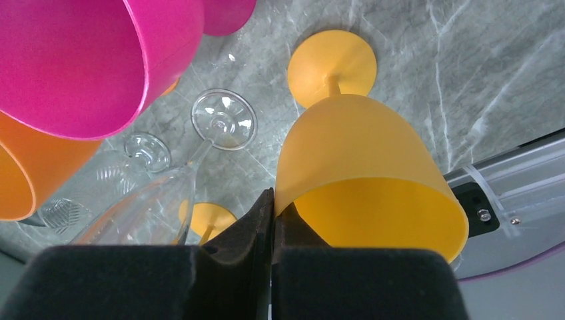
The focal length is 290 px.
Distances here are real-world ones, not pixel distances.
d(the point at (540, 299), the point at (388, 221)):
0.39 m
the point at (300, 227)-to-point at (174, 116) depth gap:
0.21 m
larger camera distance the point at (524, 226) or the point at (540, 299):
the point at (540, 299)
